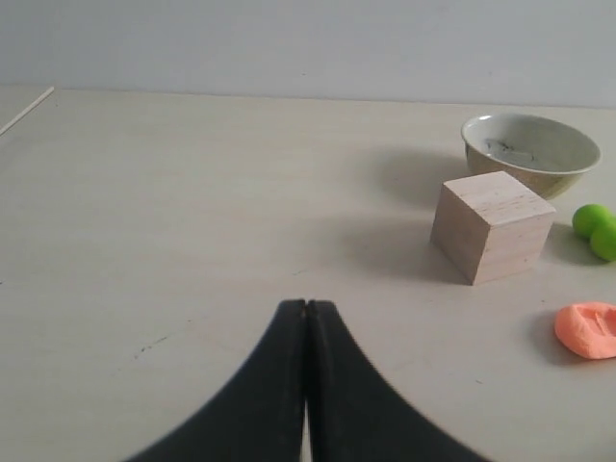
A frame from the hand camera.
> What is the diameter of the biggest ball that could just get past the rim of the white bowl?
0.121 m
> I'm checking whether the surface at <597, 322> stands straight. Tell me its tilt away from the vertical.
85 deg
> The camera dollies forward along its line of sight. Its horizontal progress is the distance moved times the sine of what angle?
51 deg
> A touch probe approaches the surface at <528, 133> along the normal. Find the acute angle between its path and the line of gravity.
74 deg
